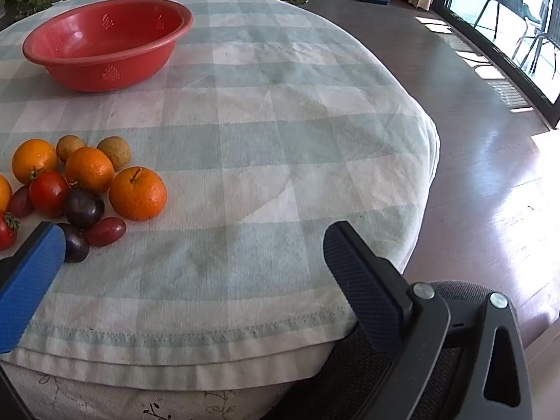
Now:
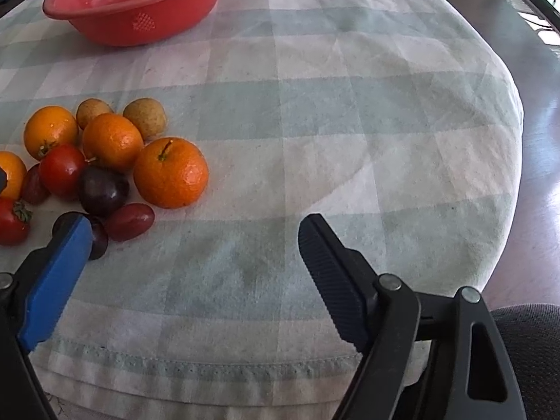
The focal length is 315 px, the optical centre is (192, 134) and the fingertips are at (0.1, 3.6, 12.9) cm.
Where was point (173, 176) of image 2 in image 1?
[142, 195]
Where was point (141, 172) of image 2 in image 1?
[116, 193]
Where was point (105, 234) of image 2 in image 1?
[87, 242]
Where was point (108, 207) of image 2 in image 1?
[88, 220]
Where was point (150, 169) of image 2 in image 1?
[124, 190]
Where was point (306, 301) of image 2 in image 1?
[246, 285]
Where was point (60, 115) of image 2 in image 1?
[45, 147]
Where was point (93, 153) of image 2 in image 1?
[75, 178]
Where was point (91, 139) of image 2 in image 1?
[74, 167]
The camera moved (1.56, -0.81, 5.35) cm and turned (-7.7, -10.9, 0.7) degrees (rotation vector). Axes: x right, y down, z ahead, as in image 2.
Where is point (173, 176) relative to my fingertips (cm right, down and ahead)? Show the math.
Same point in image 1: (142, 195)
Lens distortion: small
Without the rotation = (142, 195) rotated by (7.7, 10.9, -0.7) degrees = (203, 152)
Parallax in x = 203 - 173 = 30 px
Pixels from centre = 203 - 192 = 11 px
Depth = (focal length · move right - pixels from centre · move ahead) / parallax = (315 · 1.56 - 11 · 5.35) / 30 = (491.4 - 58.85) / 30 = 432.55 / 30 = 14.4 cm
Right of the camera = (x - centre x) · depth / focal length = (173 - 192) · 14.4 / 315 = -0.9 cm
Down from the camera = (y - centre y) · depth / focal length = (176 - 134) · 14.4 / 315 = 1.9 cm
Offset = (right, down, depth) - fingertips = (-0.9, 1.9, 14.4) - (0.1, 3.6, 12.9) = (-1.0, -1.7, 1.5) cm
If I closed now, would that point be between the fingertips? no
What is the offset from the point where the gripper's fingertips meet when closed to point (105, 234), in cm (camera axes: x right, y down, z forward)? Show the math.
Same point in image 1: (87, 242)
Lens distortion: too large to triangulate
Depth by eye ≈ 15.4 cm
Right of the camera ≈ -4.5 cm
Down from the camera ≈ 5.2 cm
Offset = (right, down, depth) - fingertips = (-4.5, 5.2, 15.4) - (0.1, 3.6, 12.9) = (-4.6, 1.6, 2.5) cm
If I closed now, would that point be between the fingertips? no
